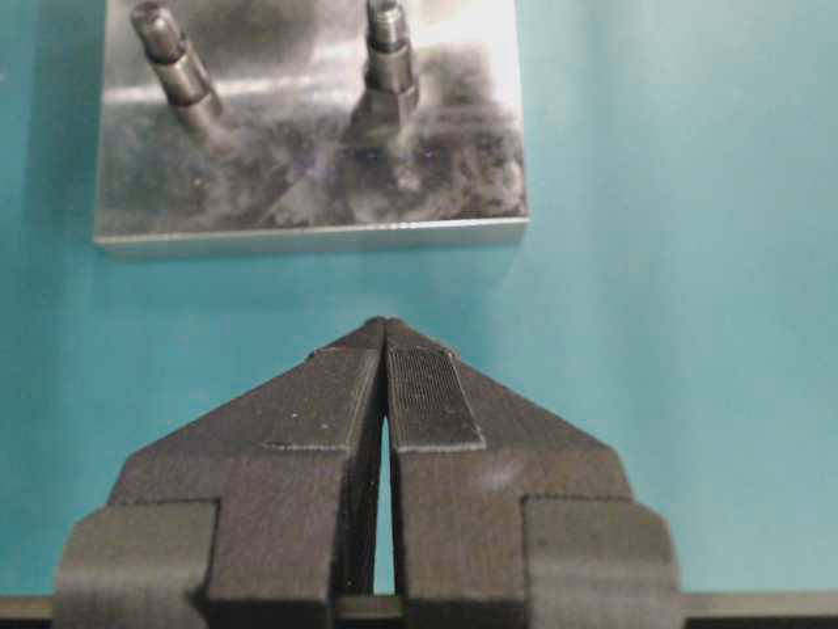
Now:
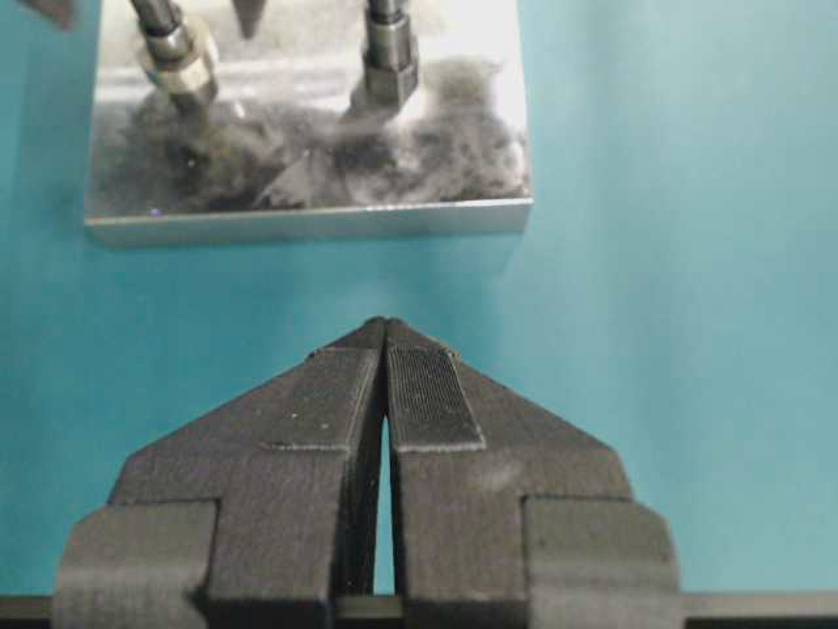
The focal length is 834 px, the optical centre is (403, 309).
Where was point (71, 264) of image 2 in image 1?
[83, 277]
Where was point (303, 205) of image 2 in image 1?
[306, 223]
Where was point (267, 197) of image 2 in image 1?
[272, 215]
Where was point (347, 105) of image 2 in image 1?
[349, 124]
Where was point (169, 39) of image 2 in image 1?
[175, 66]
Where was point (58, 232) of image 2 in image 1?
[69, 246]
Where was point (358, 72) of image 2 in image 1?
[359, 92]
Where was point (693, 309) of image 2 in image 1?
[684, 322]
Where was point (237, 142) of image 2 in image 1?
[242, 161]
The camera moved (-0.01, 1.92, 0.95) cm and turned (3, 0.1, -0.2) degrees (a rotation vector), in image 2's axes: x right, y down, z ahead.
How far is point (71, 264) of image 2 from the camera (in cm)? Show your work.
Match in image 1: (83, 277)
Lens distortion: small
Corrected for the turn = (83, 277) rotated by (-3, -0.1, 0.2) degrees = (82, 320)
Parallax in y = 320 - 264 = 56 px
Pixels from centre = 320 - 309 = 11 px
Depth = (focal length × move down - pixels from centre × move ahead) / parallax = (834 × 1.92 - 11 × 0.95) / 56 = (1601.28 - 10.45) / 56 = 1590.83 / 56 = 28.4 cm
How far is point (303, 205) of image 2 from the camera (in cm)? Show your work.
Match in image 1: (306, 223)
Lens distortion: small
Corrected for the turn = (306, 223) rotated by (-3, -0.1, 0.2) degrees = (305, 267)
Parallax in y = 267 - 205 = 62 px
Pixels from centre = 267 - 309 = -42 px
Depth = (focal length × move down - pixels from centre × move ahead) / parallax = (834 × 1.92 - (-42) × 0.95) / 62 = (1601.28 - (-39.9)) / 62 = 1641.18 / 62 = 26.5 cm
